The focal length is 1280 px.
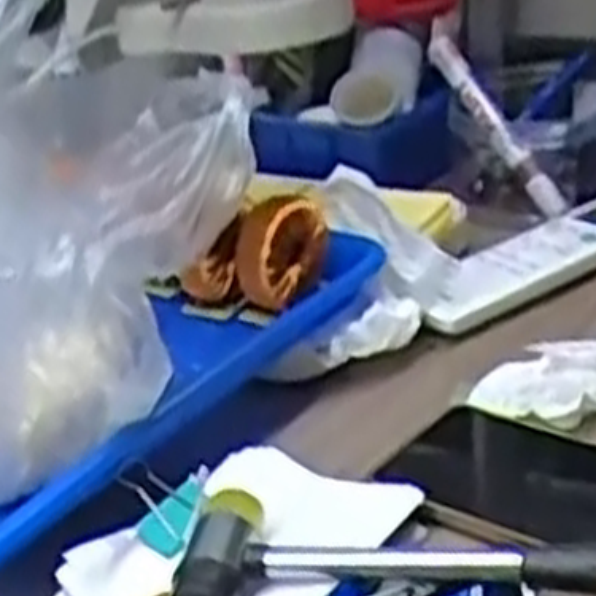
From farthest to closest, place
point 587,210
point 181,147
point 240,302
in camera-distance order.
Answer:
point 587,210
point 240,302
point 181,147

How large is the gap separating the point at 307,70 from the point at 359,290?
0.882 ft

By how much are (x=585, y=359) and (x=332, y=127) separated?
0.28 metres

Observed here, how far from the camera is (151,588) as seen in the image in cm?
52.8

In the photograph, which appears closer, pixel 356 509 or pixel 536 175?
pixel 356 509

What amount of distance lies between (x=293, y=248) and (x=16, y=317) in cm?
22.3

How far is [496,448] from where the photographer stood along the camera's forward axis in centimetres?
60.2

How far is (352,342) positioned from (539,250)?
0.15 metres

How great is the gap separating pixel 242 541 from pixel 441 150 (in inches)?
15.08

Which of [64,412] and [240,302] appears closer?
[64,412]

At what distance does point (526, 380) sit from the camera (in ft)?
2.03

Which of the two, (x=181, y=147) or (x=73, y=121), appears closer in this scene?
(x=181, y=147)

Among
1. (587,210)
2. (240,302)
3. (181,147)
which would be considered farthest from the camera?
(587,210)

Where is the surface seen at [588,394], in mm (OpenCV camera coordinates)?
(133, 46, 604)

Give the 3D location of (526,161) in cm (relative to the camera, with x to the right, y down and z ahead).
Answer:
(13.7, -8.1, 81.0)

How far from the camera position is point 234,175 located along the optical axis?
1.718 ft

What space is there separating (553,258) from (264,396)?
0.609 ft

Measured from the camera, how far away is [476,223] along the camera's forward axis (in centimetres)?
80.4

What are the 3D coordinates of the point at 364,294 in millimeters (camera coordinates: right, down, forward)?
(34, -1, 680)

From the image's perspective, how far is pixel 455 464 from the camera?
2.026 ft

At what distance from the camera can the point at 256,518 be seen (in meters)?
0.53

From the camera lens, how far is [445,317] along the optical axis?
681 mm

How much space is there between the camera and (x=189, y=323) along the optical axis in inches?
26.44
